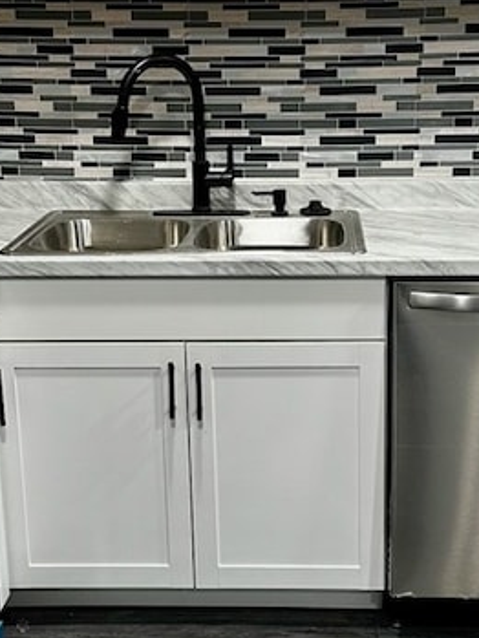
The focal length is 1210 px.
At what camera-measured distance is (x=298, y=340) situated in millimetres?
2605

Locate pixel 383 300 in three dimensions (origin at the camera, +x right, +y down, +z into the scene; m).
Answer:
(0.30, -0.04, 2.57)

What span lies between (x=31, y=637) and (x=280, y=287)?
0.99m

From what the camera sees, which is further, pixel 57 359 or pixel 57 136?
pixel 57 136

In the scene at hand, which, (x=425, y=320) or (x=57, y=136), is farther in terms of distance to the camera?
(x=57, y=136)

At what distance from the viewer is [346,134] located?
3.09m

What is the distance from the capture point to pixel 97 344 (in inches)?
103

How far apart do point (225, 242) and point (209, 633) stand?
37.0 inches

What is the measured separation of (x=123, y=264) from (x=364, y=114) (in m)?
0.86

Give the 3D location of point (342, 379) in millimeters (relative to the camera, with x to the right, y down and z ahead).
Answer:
(224, 131, 2621)

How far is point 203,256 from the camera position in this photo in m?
2.58

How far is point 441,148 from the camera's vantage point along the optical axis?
3.08 m

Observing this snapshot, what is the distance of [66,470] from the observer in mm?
2703

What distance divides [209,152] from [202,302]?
0.66 m

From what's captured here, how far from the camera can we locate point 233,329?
103 inches

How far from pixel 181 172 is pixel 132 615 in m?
1.12

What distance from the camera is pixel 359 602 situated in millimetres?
2803

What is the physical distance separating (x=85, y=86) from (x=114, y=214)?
336 millimetres

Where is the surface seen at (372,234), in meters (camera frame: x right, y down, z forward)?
(0.31, -0.19, 2.78)

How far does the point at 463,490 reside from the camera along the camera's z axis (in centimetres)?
262
